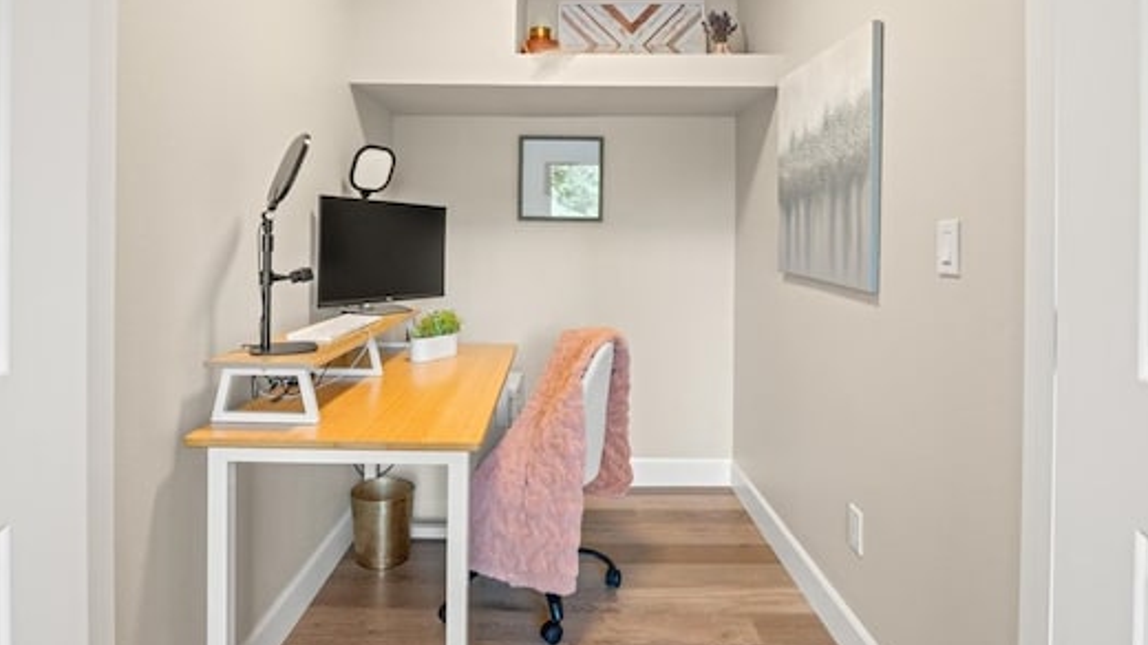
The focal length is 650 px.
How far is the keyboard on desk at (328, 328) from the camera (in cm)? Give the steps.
Edge pixels: (295, 341), (373, 315)
True size ~ 24.2 cm
Apparent size = sqrt((373 - 295)**2 + (341 - 315)**2) = 82 px
Distance = focal length * true size / apparent size = 650 * 24.2 / 82 = 191.8 cm
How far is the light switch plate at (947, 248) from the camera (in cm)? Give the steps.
Edge pixels: (947, 218), (947, 277)
True size ~ 12.7 cm
Apparent size = 277 - 218 = 59 px
Distance = focal length * true size / apparent size = 650 * 12.7 / 59 = 139.9 cm
